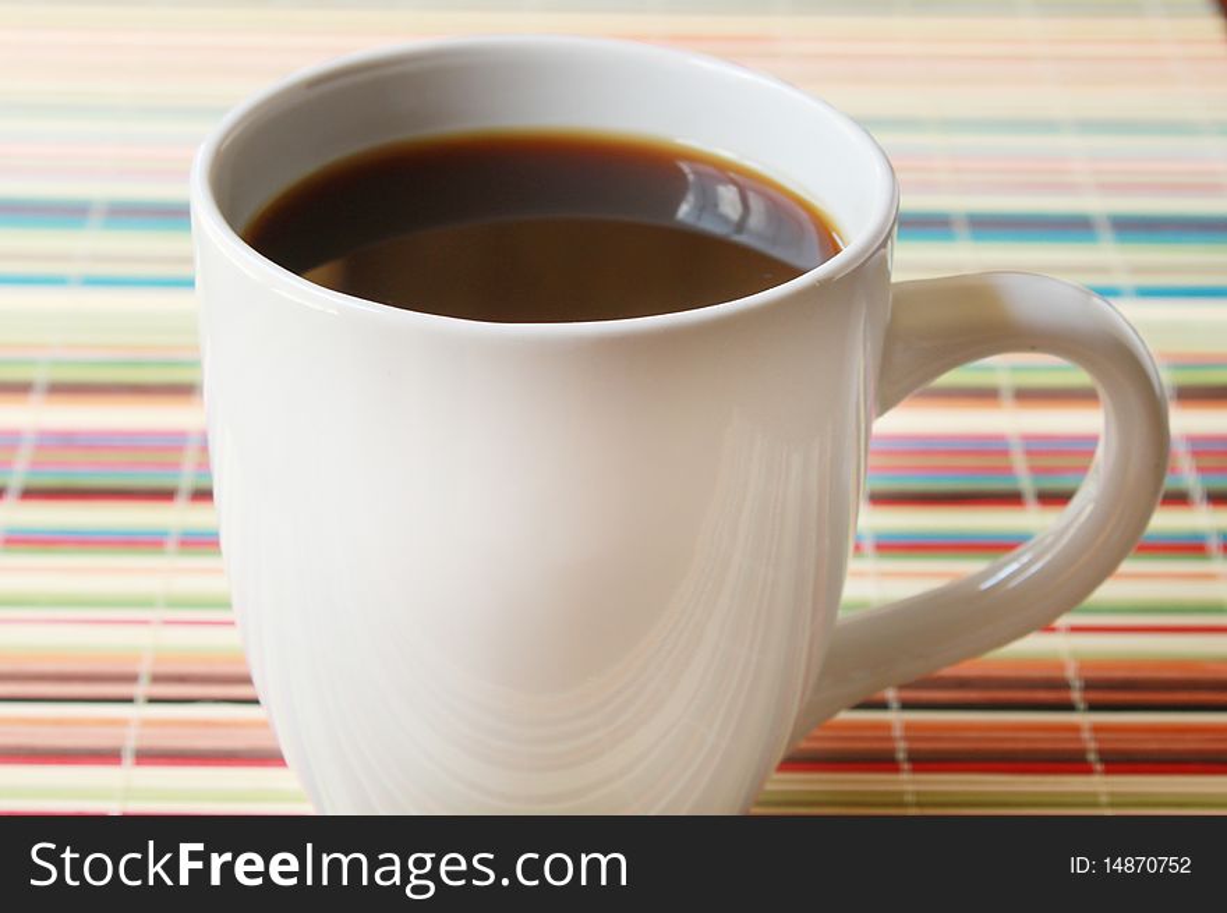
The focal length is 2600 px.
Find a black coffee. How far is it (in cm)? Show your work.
Location: (543, 229)
Edges: (250, 225), (835, 237)
Apparent span = sqrt((835 - 250)^2 + (237 - 225)^2) = 585 px
Physical span: about 8.0 cm
Distance from the camera = focal length * physical span / apparent span = 2600 * 8.0 / 585 = 35.6 cm
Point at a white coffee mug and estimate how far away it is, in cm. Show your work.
Location: (603, 463)
Edges: (212, 456), (1160, 470)
Apparent span = sqrt((1160 - 212)^2 + (470 - 456)^2) = 948 px
Physical span: about 11.8 cm
Distance from the camera = focal length * physical span / apparent span = 2600 * 11.8 / 948 = 32.4 cm
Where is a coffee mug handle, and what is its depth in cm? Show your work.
Location: (1057, 549)
Edges: (794, 742), (1086, 290)
Apparent span = sqrt((1086 - 794)^2 + (742 - 290)^2) = 538 px
Physical span: about 7.2 cm
Distance from the camera = focal length * physical span / apparent span = 2600 * 7.2 / 538 = 34.8 cm
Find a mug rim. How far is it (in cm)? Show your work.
Location: (619, 325)
Edges: (195, 174), (898, 208)
Apparent span = sqrt((898 - 195)^2 + (208 - 174)^2) = 704 px
Physical span: about 8.6 cm
Distance from the camera = focal length * physical span / apparent span = 2600 * 8.6 / 704 = 31.8 cm
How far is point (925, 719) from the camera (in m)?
0.40
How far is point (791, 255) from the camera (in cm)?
35.0
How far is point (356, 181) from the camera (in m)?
0.36
